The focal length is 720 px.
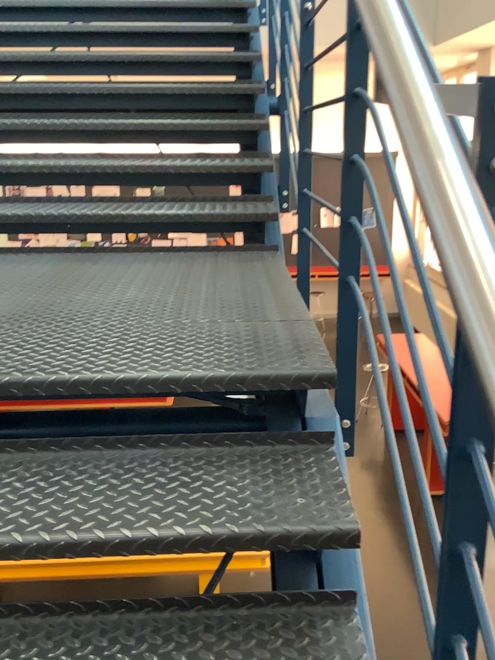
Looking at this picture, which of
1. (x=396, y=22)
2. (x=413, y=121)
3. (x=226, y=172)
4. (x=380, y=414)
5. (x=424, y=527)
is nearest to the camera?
(x=413, y=121)

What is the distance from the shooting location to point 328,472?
136 cm

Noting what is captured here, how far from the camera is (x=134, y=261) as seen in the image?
265 cm

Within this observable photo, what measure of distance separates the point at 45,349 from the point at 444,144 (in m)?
1.20

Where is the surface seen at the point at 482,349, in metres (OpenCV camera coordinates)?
(0.14, 0.01, 0.44)

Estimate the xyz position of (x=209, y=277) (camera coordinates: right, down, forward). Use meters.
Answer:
(-0.12, -0.17, 2.34)

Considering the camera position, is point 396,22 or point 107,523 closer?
point 396,22

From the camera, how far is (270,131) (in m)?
3.36

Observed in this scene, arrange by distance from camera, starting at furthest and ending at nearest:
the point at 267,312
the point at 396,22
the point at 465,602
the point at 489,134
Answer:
the point at 267,312
the point at 465,602
the point at 489,134
the point at 396,22

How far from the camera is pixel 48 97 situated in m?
3.65

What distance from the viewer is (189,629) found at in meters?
1.19

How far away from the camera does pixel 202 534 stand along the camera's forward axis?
117cm

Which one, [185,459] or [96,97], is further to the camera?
[96,97]

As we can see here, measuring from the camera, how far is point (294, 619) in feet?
3.99

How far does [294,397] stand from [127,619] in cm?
60

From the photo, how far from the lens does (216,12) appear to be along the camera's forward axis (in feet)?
14.6

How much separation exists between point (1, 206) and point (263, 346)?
1.96m

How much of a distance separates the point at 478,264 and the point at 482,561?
50 cm

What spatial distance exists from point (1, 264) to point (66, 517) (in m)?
1.65

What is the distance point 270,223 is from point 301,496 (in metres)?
1.91

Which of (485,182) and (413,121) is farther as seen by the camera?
(485,182)

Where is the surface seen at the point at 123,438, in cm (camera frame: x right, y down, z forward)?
(-25, 22, 149)

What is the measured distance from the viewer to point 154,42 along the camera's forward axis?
13.5 ft
